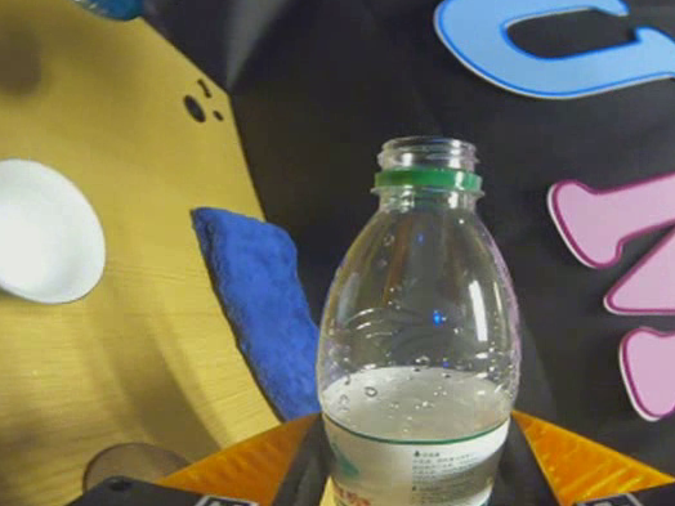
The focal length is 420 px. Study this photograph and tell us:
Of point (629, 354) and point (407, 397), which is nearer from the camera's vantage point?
point (407, 397)

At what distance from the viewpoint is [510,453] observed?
108 mm

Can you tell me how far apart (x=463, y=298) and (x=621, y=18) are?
735mm

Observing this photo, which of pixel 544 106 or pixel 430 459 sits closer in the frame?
pixel 430 459

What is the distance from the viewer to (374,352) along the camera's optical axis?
0.108 metres

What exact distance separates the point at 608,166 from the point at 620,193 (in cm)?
4.5

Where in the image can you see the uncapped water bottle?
(419,398)

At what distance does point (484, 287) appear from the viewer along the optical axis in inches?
4.25

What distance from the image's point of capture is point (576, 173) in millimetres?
481

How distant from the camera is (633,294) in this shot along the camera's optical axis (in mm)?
422

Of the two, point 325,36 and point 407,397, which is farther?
point 325,36

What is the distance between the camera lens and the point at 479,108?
55.4cm

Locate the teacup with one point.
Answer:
(30, 229)

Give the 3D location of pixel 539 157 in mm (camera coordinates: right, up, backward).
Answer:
(262, 152, -507)

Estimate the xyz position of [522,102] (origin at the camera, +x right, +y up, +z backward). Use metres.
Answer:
(0.251, 0.251, -0.529)

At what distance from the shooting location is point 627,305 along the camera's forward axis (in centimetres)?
42.3

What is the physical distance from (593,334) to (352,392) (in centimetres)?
45.2

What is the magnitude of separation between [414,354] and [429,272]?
0.025 metres

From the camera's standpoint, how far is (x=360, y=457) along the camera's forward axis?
0.109 meters
